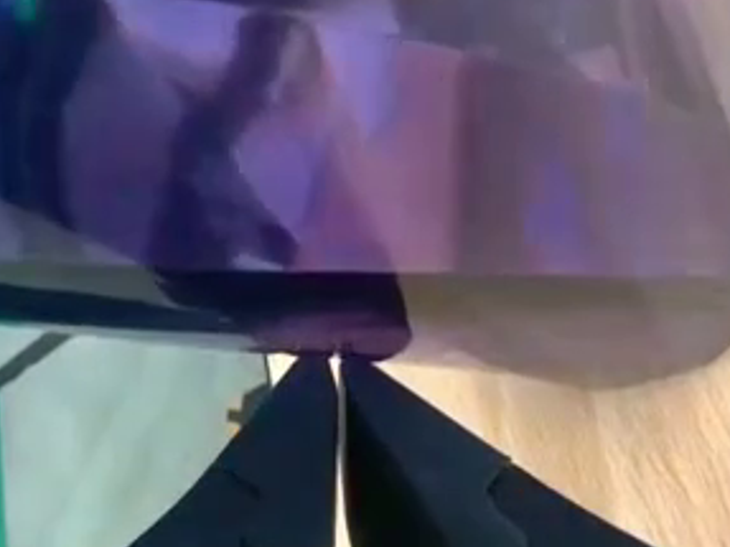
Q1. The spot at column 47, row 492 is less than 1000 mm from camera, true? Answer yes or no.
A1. No.

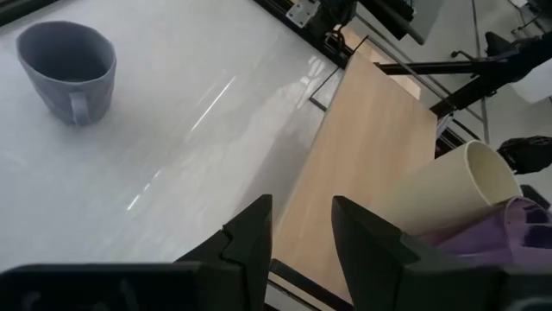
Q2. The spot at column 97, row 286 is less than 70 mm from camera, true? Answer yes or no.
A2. Yes.

